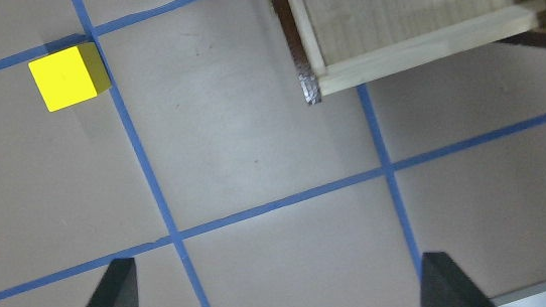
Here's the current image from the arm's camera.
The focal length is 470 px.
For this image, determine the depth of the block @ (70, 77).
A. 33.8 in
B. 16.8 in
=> B. 16.8 in
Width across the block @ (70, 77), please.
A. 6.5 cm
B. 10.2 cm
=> A. 6.5 cm
